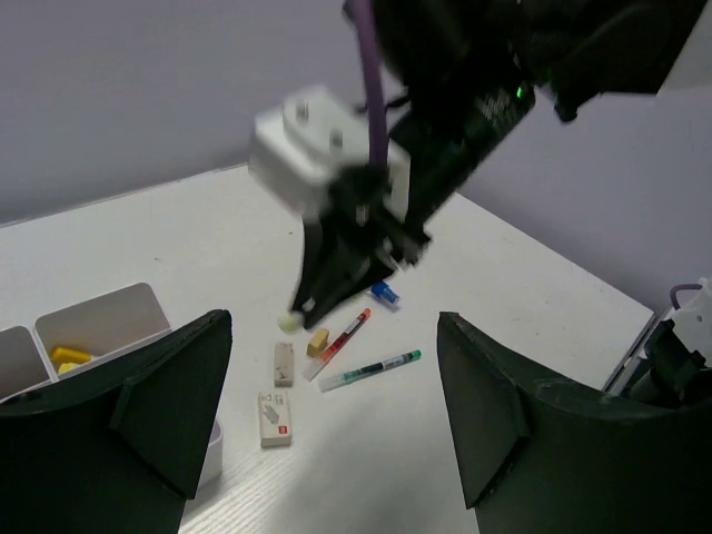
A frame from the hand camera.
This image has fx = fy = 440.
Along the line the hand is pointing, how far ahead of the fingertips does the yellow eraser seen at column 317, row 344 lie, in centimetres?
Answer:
I'd say 18 cm.
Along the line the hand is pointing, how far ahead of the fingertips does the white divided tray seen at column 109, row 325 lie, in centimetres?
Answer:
I'd say 13 cm.
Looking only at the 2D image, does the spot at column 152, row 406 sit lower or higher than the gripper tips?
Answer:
The spot at column 152, row 406 is lower in the 2D image.
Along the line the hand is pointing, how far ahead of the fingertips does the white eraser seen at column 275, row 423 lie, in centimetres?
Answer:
I'd say 8 cm.
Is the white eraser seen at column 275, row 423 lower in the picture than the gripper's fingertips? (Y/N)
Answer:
Y.
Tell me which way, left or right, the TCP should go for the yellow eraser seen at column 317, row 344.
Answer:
Confirmed: left.
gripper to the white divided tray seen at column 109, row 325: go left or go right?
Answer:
Left!
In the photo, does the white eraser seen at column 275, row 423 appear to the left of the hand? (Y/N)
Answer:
Y
